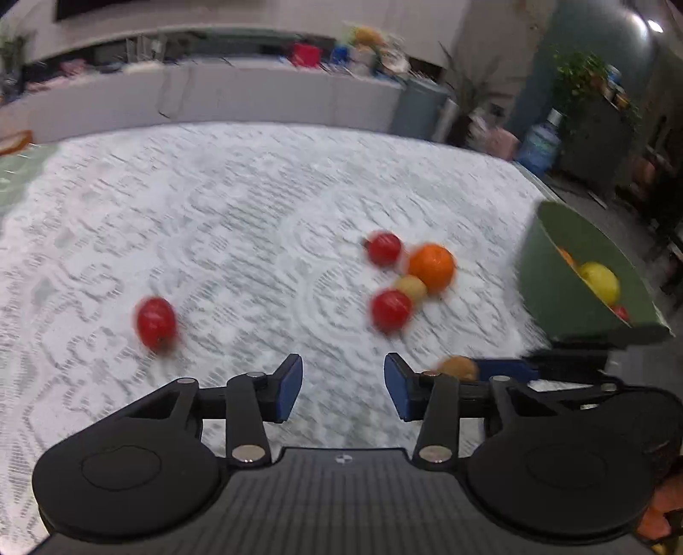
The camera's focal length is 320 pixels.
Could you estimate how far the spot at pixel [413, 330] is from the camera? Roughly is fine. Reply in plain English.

The spot at pixel [413, 330] lies at roughly 0.24 m from the camera.

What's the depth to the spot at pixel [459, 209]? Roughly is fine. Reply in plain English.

The camera sees the spot at pixel [459, 209] at a depth of 0.40 m.

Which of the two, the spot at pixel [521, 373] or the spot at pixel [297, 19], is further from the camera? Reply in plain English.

Looking at the spot at pixel [521, 373] and the spot at pixel [297, 19], the one further back is the spot at pixel [297, 19].

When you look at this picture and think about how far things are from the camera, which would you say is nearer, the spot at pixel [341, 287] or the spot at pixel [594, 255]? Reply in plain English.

Looking at the spot at pixel [341, 287] and the spot at pixel [594, 255], the camera sits closer to the spot at pixel [341, 287].

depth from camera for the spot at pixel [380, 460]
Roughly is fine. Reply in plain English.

The spot at pixel [380, 460] lies at roughly 0.06 m from the camera.

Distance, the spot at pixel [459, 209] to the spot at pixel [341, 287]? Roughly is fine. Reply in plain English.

A straight line from the spot at pixel [459, 209] to the spot at pixel [341, 287] would be 0.24 m long.

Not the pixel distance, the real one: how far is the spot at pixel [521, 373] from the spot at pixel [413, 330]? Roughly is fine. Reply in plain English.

The distance from the spot at pixel [521, 373] to the spot at pixel [413, 330] is 0.10 m.

